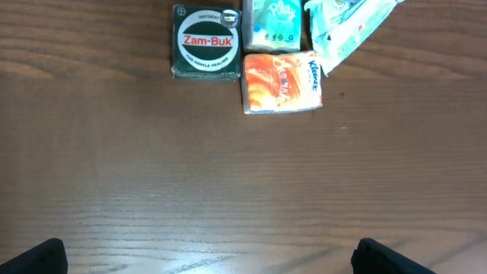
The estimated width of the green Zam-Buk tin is 62 millimetres.
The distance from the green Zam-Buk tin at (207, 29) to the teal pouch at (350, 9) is 131 millimetres.
